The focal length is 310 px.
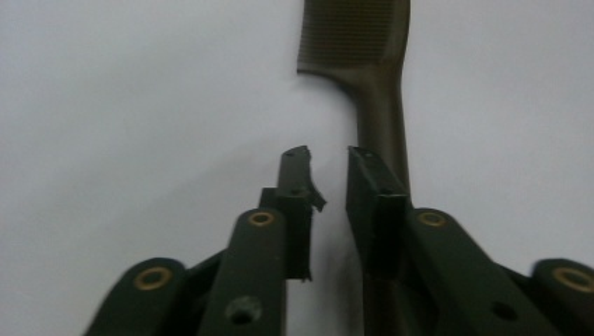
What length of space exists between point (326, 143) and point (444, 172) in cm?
5.6

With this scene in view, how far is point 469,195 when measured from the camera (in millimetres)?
138

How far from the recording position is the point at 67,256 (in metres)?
0.12

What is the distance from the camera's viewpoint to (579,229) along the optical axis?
13.6 centimetres

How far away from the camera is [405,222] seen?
77 mm

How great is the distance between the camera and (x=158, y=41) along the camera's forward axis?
0.15 m

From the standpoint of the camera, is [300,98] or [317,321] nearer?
[317,321]

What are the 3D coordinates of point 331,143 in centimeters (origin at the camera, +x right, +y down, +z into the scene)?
(1.6, -1.2, 14.1)

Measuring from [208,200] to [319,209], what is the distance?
0.155 ft

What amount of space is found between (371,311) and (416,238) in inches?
1.62

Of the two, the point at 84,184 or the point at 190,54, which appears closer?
the point at 84,184

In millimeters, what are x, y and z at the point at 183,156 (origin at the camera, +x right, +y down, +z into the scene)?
(-51, -5, 134)

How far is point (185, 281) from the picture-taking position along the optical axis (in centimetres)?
6.0

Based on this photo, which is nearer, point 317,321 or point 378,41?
point 317,321

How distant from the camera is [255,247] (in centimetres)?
6.4

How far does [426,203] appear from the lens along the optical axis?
135 mm

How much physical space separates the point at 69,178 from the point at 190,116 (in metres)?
0.06
